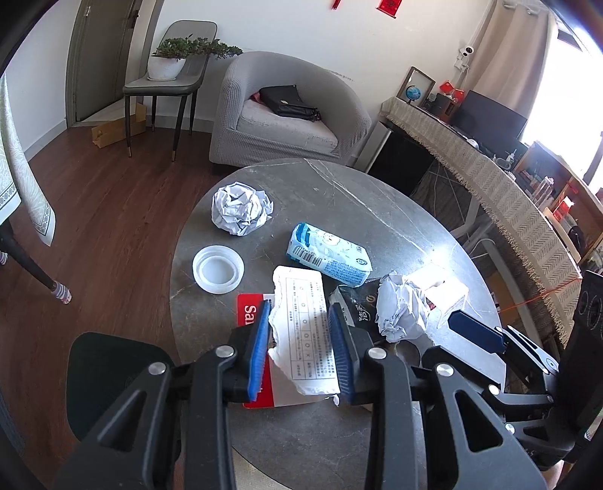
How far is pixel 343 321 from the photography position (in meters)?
0.101

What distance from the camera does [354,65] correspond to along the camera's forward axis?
1.157m

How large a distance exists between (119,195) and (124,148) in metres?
0.506

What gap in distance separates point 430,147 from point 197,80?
1324 mm

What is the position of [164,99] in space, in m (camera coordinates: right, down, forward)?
(-0.927, -1.033, 1.143)

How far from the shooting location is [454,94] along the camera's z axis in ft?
3.841

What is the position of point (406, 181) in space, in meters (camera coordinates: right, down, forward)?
(0.819, -0.522, 1.594)

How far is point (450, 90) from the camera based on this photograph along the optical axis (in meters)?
1.175

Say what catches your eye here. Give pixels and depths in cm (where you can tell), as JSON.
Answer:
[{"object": "blue tissue pack", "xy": [328, 256], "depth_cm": 19.6}, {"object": "plastic lid", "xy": [218, 268], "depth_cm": 17.7}, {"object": "table", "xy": [377, 196], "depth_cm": 37.4}, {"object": "torn printed sheet", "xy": [307, 332], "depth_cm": 11.1}, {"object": "red-and-white card", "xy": [250, 313]}]

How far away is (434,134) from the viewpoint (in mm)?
991

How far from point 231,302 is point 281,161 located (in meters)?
0.242

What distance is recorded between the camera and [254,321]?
0.329 feet

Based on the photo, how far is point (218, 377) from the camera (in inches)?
2.52

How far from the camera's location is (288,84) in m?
1.142

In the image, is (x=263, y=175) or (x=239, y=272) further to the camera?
(x=263, y=175)

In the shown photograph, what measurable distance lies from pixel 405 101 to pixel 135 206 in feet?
5.872

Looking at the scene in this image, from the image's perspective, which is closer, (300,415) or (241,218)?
(300,415)

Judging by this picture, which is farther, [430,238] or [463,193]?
[463,193]
